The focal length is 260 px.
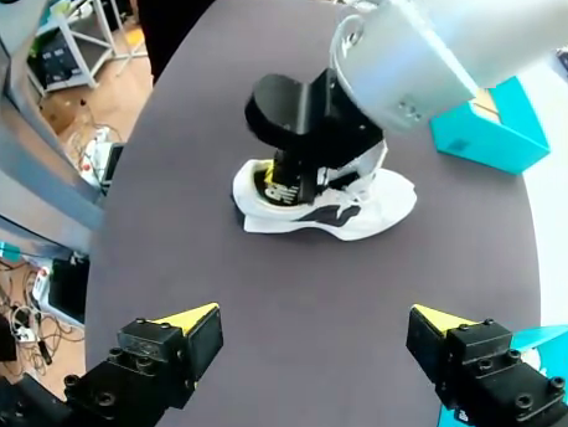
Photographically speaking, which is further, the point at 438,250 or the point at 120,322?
the point at 438,250

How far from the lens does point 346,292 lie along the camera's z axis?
15.11 inches

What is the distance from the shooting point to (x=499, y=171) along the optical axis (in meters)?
0.485

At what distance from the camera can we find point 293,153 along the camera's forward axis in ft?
0.771

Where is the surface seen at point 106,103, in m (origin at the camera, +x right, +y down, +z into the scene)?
(-1.281, -0.756, 1.409)

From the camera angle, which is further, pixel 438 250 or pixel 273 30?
pixel 273 30

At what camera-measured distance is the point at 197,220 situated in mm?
409

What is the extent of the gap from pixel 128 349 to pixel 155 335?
1.3 centimetres

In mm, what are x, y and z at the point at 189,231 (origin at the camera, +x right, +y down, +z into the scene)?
(-154, 28, 402)

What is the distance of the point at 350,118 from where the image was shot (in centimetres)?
19.3

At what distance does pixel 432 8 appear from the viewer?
0.313ft

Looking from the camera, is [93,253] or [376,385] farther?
[93,253]

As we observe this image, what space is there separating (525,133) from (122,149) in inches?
53.91

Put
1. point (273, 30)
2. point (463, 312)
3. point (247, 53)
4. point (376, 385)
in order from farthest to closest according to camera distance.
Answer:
point (273, 30)
point (247, 53)
point (463, 312)
point (376, 385)

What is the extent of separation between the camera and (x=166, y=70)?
0.522 metres

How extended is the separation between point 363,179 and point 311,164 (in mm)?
92

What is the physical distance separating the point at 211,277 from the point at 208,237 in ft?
0.204

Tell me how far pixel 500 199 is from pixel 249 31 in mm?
775

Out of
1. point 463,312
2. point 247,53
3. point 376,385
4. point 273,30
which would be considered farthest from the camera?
point 273,30

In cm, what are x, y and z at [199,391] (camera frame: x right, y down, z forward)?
(-14.0, 27.0, 31.9)

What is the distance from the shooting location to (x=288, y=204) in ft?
1.114

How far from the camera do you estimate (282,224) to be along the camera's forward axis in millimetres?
381

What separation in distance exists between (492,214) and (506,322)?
0.247 metres
